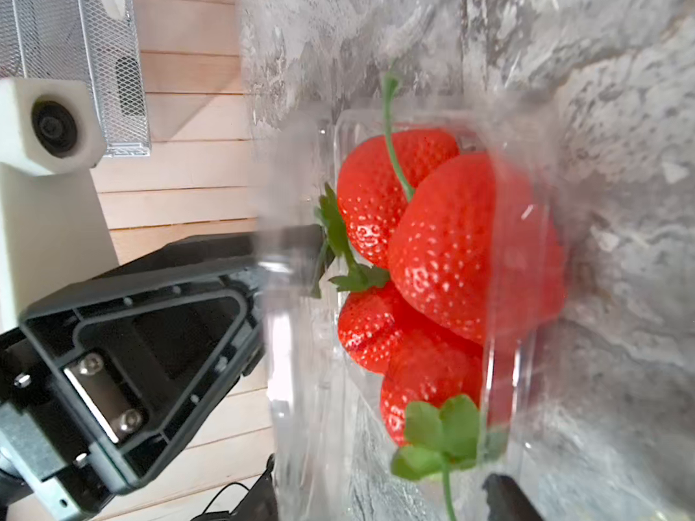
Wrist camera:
Operator: Next, the distance between the spot at pixel (x=358, y=60) and the spot at pixel (x=499, y=362). (Unit: inches)
Robot: ~6 in.
Operator: Compute the depth of the spot at pixel (x=593, y=366) in camera coordinates. (Unit: inches)
Robot: ~4 in.
Operator: Length of the straight line joining the spot at pixel (x=573, y=45) and the spot at pixel (x=593, y=366), in inches?
Robot: ~3 in.
Operator: I'd like to know which is nearer the camera: the spot at pixel (x=358, y=60) or the spot at pixel (x=521, y=74).
Robot: The spot at pixel (x=521, y=74).
Operator: Measure how far the spot at pixel (x=590, y=308) and the spot at pixel (x=521, y=74) are from each other. (Unit: inches)
Robot: ~2 in.
Operator: Quick one: depth of the spot at pixel (x=590, y=308), in inches?
Robot: ~4 in.
